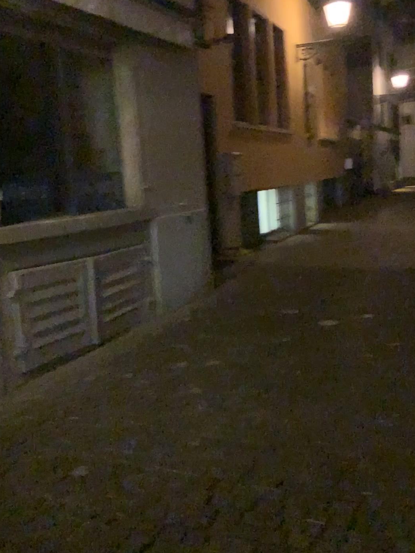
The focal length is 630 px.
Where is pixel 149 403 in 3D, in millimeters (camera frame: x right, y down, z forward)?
(-368, 815, 4120)

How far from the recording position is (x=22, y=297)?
15.5 feet

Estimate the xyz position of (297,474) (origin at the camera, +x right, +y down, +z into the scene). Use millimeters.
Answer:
(448, 983, 3182)

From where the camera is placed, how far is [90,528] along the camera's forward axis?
2795 millimetres

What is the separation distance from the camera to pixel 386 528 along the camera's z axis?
2706 millimetres

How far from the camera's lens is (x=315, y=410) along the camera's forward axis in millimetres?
3957

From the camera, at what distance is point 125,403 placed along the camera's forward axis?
4.13 meters

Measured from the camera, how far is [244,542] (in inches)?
104

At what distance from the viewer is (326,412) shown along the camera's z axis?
12.8 ft

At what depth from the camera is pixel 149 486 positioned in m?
3.11

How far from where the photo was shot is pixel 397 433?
3.59 metres

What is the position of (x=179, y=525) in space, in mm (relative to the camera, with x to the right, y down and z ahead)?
(-119, 1064, 2786)

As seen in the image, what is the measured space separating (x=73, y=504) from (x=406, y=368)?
8.59 feet
